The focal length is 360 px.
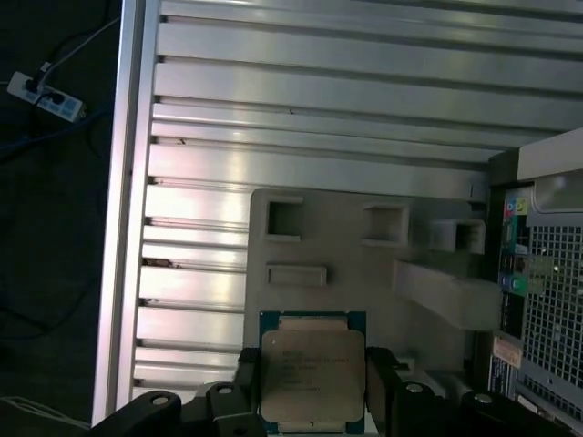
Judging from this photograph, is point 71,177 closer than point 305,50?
No

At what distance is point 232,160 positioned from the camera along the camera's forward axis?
0.348m

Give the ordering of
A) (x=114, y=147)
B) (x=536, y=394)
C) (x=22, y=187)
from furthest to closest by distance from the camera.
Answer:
(x=22, y=187)
(x=114, y=147)
(x=536, y=394)

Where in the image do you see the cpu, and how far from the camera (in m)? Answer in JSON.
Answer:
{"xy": [310, 360], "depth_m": 0.146}

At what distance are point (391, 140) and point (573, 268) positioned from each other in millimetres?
181

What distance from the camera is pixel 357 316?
15.7cm

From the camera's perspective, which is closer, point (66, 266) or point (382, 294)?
point (382, 294)

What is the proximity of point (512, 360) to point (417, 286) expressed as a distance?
117mm

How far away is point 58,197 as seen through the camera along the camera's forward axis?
43.58 inches

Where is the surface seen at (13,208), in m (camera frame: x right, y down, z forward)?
(-0.858, -0.049, 1.106)

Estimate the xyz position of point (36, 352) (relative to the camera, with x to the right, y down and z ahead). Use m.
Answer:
(-0.795, 0.405, 1.120)

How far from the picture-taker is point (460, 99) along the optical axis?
0.353m

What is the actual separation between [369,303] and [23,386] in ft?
4.191

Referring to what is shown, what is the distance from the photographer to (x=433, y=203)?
0.349m

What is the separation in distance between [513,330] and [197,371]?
292mm

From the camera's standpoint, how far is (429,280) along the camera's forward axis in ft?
0.862

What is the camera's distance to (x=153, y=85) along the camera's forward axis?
347 mm

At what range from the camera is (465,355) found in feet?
1.152
